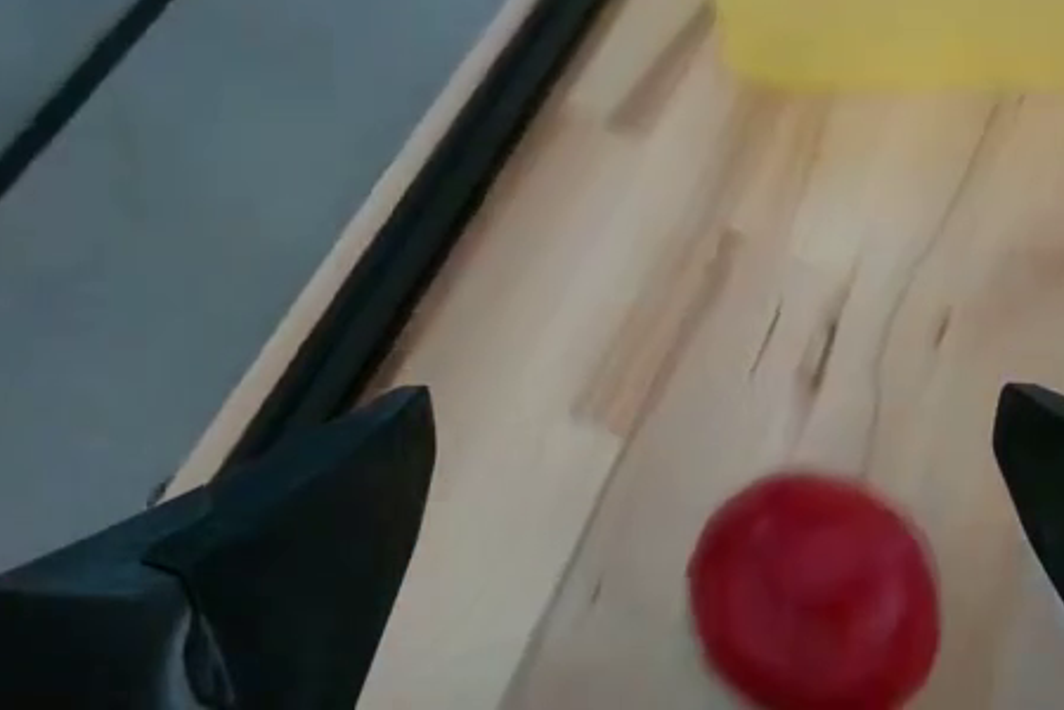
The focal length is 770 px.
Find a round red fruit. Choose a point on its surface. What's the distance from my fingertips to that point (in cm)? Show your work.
Where the fingertips would meet: at (716, 425), depth ≈ 11.0 cm
Round red fruit: at (812, 585), depth ≈ 19.0 cm
Forward = object depth − fingertip depth = 19.0 − 11.0 = 8.0 cm
Right of the fingertips ≈ 3.1 cm
Down from the fingertips ≈ 5.4 cm
Total distance = √(forward² + right² + down²) = √(8.0² + 3.1² + 5.4²) = 10.1 cm
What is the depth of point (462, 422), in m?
0.274
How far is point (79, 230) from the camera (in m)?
1.369
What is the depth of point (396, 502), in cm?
9.3
